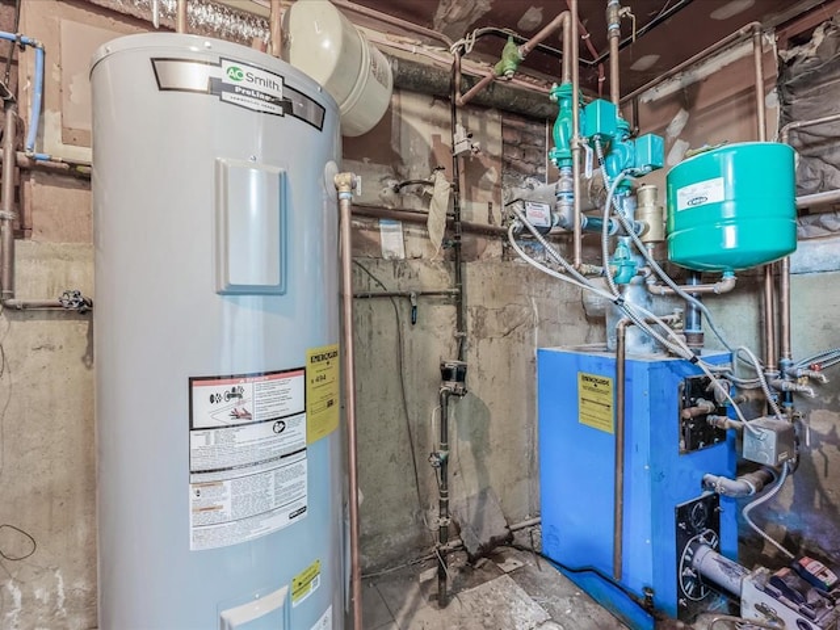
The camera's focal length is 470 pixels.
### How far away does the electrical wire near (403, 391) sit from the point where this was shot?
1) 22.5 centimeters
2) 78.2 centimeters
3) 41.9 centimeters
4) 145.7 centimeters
4

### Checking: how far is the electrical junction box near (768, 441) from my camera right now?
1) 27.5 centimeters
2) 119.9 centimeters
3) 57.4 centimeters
2

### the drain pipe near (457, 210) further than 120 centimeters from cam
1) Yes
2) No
1

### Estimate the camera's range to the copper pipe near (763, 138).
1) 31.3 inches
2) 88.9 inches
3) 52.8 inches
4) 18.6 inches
3

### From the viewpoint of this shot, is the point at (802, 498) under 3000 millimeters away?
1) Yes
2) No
1

